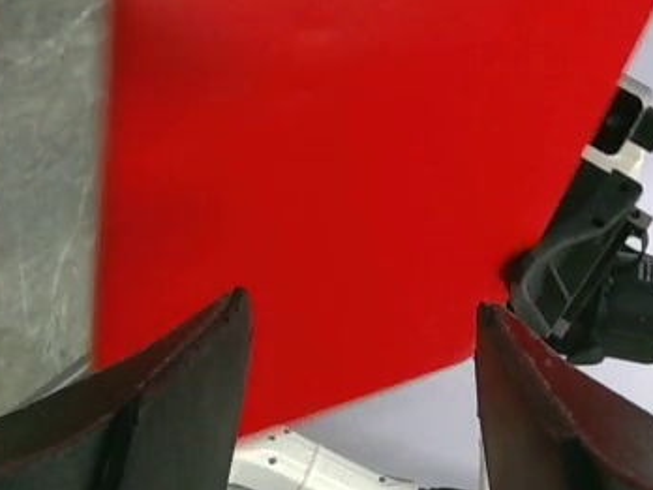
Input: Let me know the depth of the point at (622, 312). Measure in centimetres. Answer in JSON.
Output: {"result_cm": 45.7}
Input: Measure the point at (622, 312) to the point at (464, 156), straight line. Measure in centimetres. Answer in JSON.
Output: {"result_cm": 26.3}
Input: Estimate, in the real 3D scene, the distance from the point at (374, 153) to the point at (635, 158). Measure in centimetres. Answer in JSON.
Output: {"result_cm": 26.0}
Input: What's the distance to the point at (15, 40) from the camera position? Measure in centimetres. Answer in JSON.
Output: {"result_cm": 53.4}
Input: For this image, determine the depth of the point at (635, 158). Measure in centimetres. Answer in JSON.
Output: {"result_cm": 41.8}
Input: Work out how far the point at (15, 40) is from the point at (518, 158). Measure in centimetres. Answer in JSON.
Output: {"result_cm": 40.8}
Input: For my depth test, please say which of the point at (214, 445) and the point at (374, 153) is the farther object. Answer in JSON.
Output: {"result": "point at (374, 153)"}
